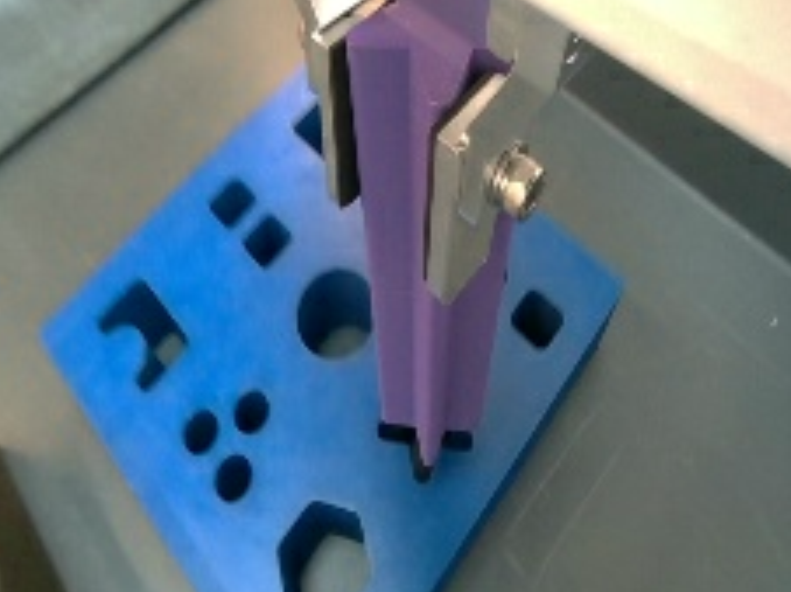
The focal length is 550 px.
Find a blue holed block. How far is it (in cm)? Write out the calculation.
Pixel: (225, 359)
Endpoints: (96, 276), (481, 524)
Apparent span = √((481 - 96)² + (524 - 276)²) = 458 px
Real span ≈ 23.4 cm
Depth = focal length × real span / apparent span = 550 × 23.4 / 458 = 28.1 cm
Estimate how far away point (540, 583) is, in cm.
27.9
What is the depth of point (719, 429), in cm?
30.2
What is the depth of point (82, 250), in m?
0.38
